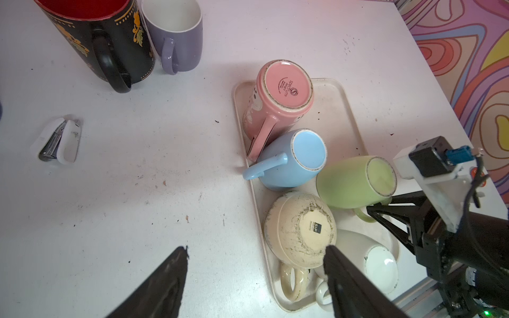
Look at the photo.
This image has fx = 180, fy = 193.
Consider two statements: the lavender mug near <186, 36> is to the right of the green mug near <358, 182>, and the lavender mug near <186, 36> is to the left of the green mug near <358, 182>. Which statement fails, the second claim or the first claim? The first claim.
Would the claim 'the green mug near <358, 182> sits to the left of the lavender mug near <186, 36> from the camera's view' be a mistake? Yes.
